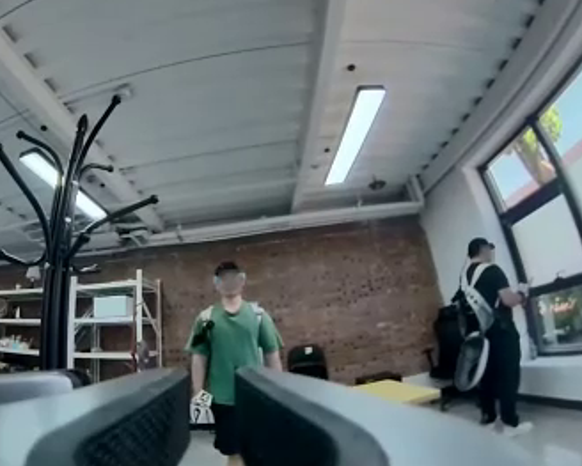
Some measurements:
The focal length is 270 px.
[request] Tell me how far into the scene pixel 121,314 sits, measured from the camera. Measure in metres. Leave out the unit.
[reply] 2.523
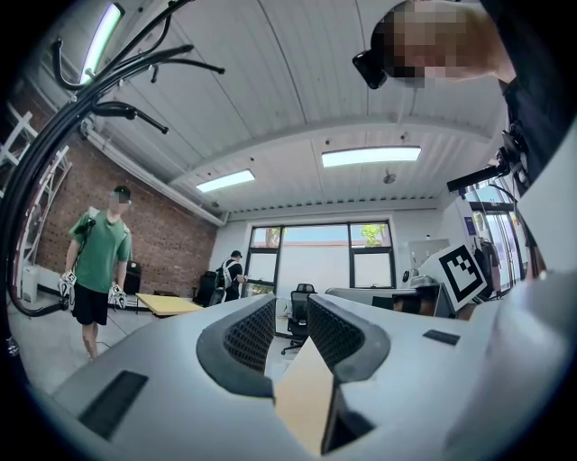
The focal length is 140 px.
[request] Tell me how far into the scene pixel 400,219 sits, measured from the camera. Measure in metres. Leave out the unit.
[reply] 2.451
